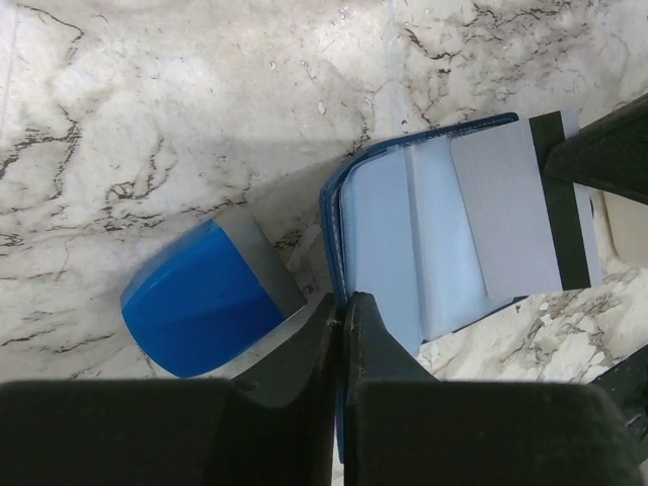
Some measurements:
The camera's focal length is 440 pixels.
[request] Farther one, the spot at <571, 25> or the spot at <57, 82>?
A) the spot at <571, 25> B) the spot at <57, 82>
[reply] A) the spot at <571, 25>
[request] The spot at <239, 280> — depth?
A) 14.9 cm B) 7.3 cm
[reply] A) 14.9 cm
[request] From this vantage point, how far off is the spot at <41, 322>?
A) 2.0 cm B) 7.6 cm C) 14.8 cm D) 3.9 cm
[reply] C) 14.8 cm
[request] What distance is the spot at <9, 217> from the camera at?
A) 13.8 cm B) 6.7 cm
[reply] A) 13.8 cm
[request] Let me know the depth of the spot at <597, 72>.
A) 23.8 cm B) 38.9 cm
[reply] A) 23.8 cm
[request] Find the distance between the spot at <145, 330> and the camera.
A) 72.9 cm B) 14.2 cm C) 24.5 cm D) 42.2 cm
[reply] B) 14.2 cm
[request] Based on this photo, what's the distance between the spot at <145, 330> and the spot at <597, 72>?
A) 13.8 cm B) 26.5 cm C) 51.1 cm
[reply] B) 26.5 cm
